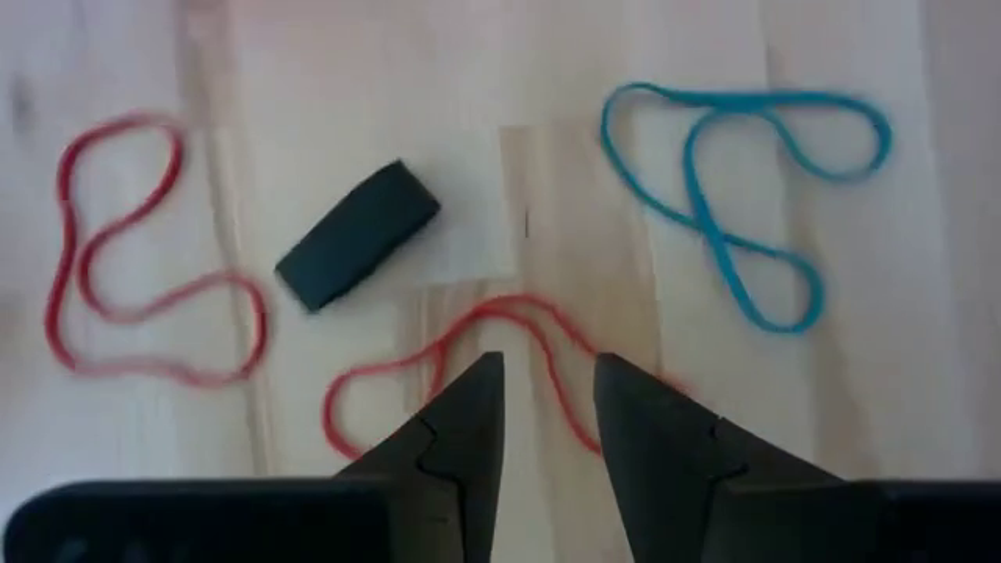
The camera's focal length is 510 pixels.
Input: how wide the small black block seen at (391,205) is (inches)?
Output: Roughly 0.8in.
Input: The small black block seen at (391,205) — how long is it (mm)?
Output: Somewhere around 53mm.
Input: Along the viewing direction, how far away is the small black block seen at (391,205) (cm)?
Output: That's 15.4cm.
